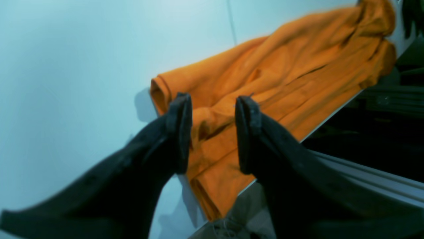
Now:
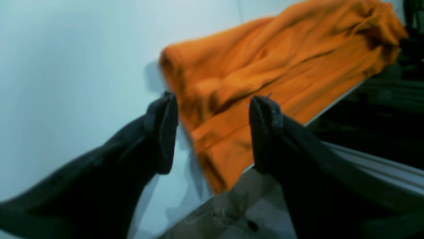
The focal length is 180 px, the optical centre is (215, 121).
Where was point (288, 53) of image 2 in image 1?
[281, 72]
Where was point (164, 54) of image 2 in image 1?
[155, 83]
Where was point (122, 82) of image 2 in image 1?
[109, 114]
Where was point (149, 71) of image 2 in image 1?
[139, 101]
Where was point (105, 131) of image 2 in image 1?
hidden
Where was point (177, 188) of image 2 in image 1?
[169, 217]
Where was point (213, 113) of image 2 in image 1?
[205, 139]
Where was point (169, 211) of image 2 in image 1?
out of view
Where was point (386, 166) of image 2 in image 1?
[384, 179]
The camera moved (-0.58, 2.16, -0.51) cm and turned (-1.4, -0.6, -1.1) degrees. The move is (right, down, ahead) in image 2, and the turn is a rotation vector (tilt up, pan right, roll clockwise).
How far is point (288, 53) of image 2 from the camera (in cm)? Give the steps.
Same point in image 1: (281, 72)
Lens distortion: small
With the camera's turn undone = (281, 72) rotated by (1.4, 0.6, 1.1) degrees = (285, 68)
Shift in y = 68 - 53 = 15 px
Pixels from centre = 68 - 121 = -53 px
Depth = (focal length × move down - pixels from centre × move ahead) / shift = (180 × 2.16 - (-53) × (-0.51)) / 15 = (388.8 - 27.03) / 15 = 361.77 / 15 = 24.1 cm
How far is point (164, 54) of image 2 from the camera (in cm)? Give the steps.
Same point in image 1: (155, 83)
Lens distortion: small
With the camera's turn undone = (155, 83) rotated by (1.4, 0.6, 1.1) degrees = (158, 77)
Shift in y = 77 - 54 = 23 px
Pixels from centre = 77 - 121 = -44 px
Depth = (focal length × move down - pixels from centre × move ahead) / shift = (180 × 2.16 - (-44) × (-0.51)) / 23 = (388.8 - 22.44) / 23 = 366.36 / 23 = 15.9 cm
